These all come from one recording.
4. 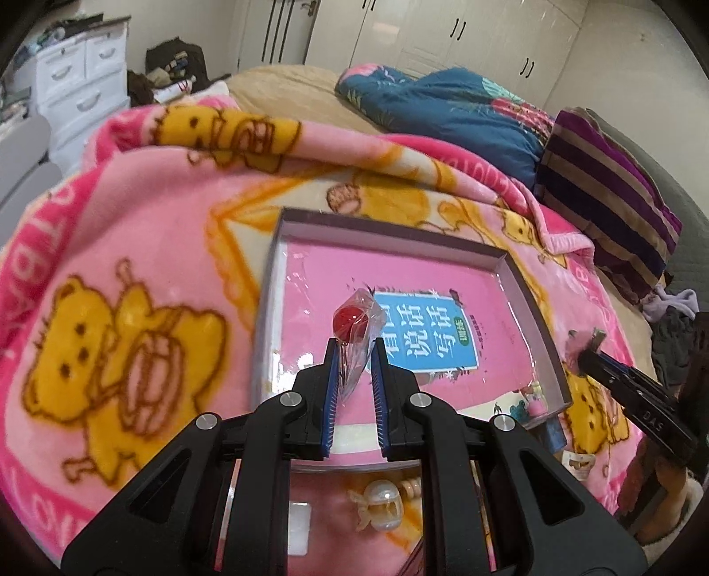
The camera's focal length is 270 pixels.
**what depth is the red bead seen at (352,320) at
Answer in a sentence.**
It's 11.8 centimeters away.

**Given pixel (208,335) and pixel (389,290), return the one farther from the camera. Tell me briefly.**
Pixel (389,290), by depth.

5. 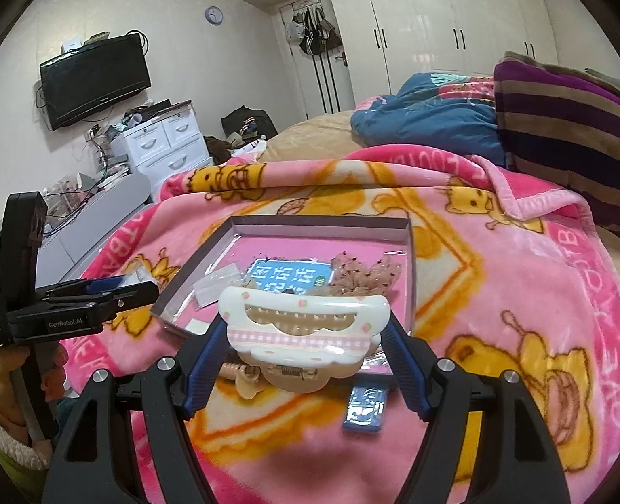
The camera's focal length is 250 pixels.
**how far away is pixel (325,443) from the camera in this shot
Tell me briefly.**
About 16.2 centimeters.

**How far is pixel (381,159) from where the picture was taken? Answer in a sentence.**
The camera is 49.0 centimeters from pixel (381,159).

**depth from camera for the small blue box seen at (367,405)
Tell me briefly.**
Close to 16.5 centimeters.

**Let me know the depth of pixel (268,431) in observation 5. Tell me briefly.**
Estimated at 17.7 centimeters.

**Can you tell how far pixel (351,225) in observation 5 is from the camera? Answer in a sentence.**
The camera is 36.3 centimeters from pixel (351,225) in observation 5.

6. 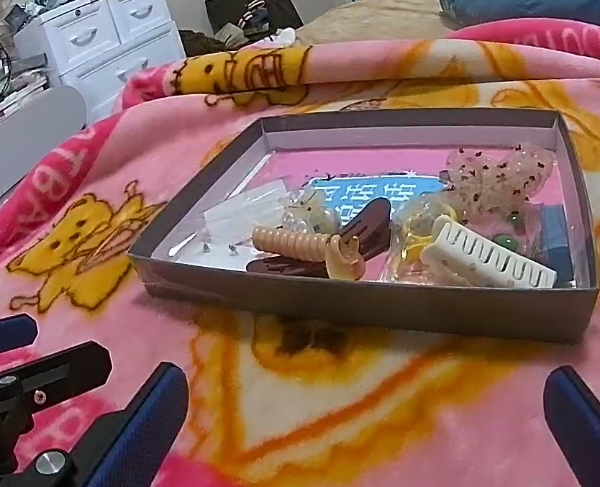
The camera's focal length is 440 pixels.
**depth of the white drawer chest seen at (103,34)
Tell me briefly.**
130.7 centimeters, roughly.

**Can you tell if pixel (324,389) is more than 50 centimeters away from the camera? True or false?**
False

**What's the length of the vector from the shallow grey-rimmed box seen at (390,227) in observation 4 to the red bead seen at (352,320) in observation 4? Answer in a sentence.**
I get 19.7 centimeters.

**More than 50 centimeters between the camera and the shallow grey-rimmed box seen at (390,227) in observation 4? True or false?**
False

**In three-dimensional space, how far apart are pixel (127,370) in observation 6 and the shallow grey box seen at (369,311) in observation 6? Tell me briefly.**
Approximately 16.2 centimeters.

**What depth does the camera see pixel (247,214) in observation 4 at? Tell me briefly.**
28.7 centimeters, roughly.

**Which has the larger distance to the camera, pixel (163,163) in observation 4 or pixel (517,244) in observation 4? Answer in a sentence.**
I'd go with pixel (517,244) in observation 4.

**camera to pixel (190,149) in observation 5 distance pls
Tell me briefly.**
139.1 centimeters, roughly.

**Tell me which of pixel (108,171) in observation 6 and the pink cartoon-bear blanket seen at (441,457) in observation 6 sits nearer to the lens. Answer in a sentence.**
The pink cartoon-bear blanket seen at (441,457) in observation 6 is closer.

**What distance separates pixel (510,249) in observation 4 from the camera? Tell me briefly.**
40.6 centimeters or so.

